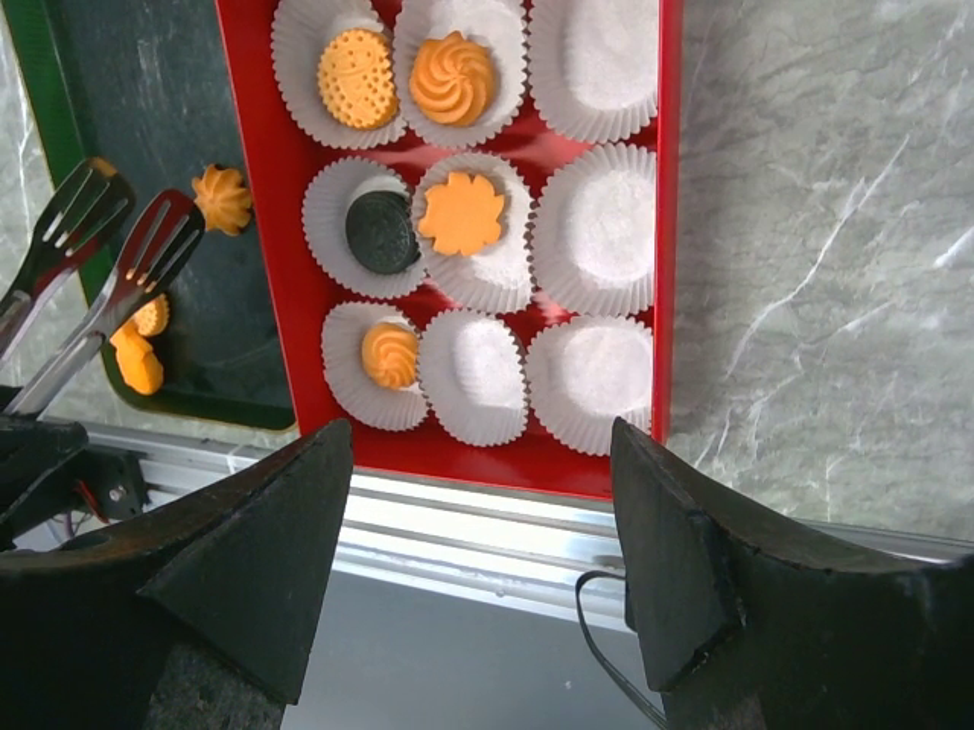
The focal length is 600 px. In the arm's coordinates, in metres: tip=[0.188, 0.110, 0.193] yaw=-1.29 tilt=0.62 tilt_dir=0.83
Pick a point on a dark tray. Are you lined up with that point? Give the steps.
Dark tray: at (127, 82)
Where the gripper would land, going straight down: (616, 283)
Gap right in the image ~ -0.316 m
Gap up in the image ~ 0.107 m
Image right, in the arm's axes = (cos(yaw), sin(yaw)) = (cos(-1.29), sin(-1.29)) = (0.277, -0.961)
Image up, in the arm's axes = (-sin(yaw), cos(yaw)) = (0.961, 0.277)
Move = gap right * image right + gap up * image up = -0.316 * (0.277, -0.961) + 0.107 * (0.961, 0.277) = (0.015, 0.333) m
Goal = tip + move = (0.188, 0.110) + (0.015, 0.333) = (0.203, 0.443) m
Length of the move = sqrt(0.015**2 + 0.333**2) = 0.333 m
Lined up (within 0.02 m)? 0.333 >= 0.02, so no
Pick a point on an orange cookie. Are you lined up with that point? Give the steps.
Orange cookie: at (356, 90)
Where the gripper would land, going straight down: (616, 283)
Gap right in the image ~ -0.138 m
Gap up in the image ~ 0.094 m
Image right, in the arm's axes = (cos(yaw), sin(yaw)) = (cos(-1.29), sin(-1.29)) = (0.277, -0.961)
Image up, in the arm's axes = (-sin(yaw), cos(yaw)) = (0.961, 0.277)
Move = gap right * image right + gap up * image up = -0.138 * (0.277, -0.961) + 0.094 * (0.961, 0.277) = (0.052, 0.159) m
Goal = tip + move = (0.188, 0.110) + (0.052, 0.159) = (0.240, 0.269) m
Length of the move = sqrt(0.052**2 + 0.159**2) = 0.167 m
Lined up (within 0.02 m)? 0.167 >= 0.02, so no
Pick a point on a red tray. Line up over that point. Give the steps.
Red tray: at (285, 158)
Where the gripper would land, going straight down: (616, 283)
Gap right in the image ~ -0.172 m
Gap up in the image ~ 0.061 m
Image right, in the arm's axes = (cos(yaw), sin(yaw)) = (cos(-1.29), sin(-1.29)) = (0.277, -0.961)
Image up, in the arm's axes = (-sin(yaw), cos(yaw)) = (0.961, 0.277)
Move = gap right * image right + gap up * image up = -0.172 * (0.277, -0.961) + 0.061 * (0.961, 0.277) = (0.011, 0.182) m
Goal = tip + move = (0.188, 0.110) + (0.011, 0.182) = (0.199, 0.292) m
Length of the move = sqrt(0.011**2 + 0.182**2) = 0.182 m
Lined up before the move (within 0.02 m)? 0.182 >= 0.02, so no
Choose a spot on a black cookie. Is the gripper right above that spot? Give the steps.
Black cookie: at (381, 236)
Where the gripper would land, going straight down: (616, 283)
Gap right in the image ~ -0.130 m
Gap up in the image ~ 0.020 m
Image right, in the arm's axes = (cos(yaw), sin(yaw)) = (cos(-1.29), sin(-1.29)) = (0.277, -0.961)
Image up, in the arm's axes = (-sin(yaw), cos(yaw)) = (0.961, 0.277)
Move = gap right * image right + gap up * image up = -0.130 * (0.277, -0.961) + 0.020 * (0.961, 0.277) = (-0.017, 0.130) m
Goal = tip + move = (0.188, 0.110) + (-0.017, 0.130) = (0.171, 0.240) m
Length of the move = sqrt((-0.017)**2 + 0.130**2) = 0.131 m
Lined up (within 0.02 m)? 0.131 >= 0.02, so no
